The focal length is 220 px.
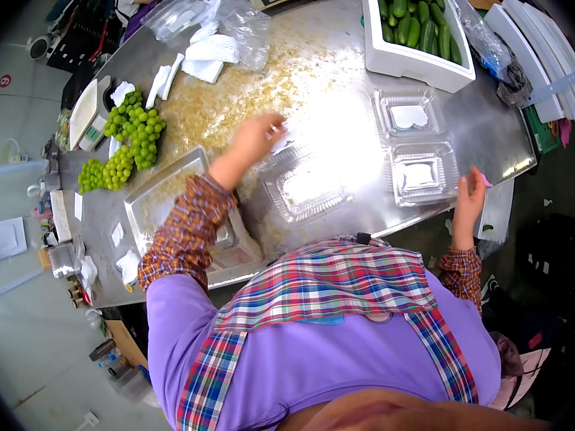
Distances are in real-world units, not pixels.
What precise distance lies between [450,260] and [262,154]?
1.364 feet

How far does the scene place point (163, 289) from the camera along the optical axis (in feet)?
0.81

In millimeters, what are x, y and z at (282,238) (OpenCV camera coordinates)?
(-14, 58, 556)

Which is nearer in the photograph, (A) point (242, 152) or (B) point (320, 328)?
(B) point (320, 328)

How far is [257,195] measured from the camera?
557 mm

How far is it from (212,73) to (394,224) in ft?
2.12

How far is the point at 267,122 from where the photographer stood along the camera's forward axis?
0.36 metres

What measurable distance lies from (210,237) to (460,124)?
2.119 feet

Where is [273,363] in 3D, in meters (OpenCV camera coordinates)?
(-0.012, 0.133, 0.166)

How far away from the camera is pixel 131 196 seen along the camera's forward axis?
1.696ft

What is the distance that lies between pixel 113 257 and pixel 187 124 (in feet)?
2.17

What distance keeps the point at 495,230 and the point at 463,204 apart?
899mm

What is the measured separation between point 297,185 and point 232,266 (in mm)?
273

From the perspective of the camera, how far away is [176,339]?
0.18 m

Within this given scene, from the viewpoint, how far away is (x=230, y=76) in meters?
0.52

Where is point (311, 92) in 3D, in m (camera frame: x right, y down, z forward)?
(0.061, -0.311, 0.491)

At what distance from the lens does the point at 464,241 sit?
31.8 centimetres

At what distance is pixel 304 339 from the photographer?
186 mm

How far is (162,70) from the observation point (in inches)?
19.84
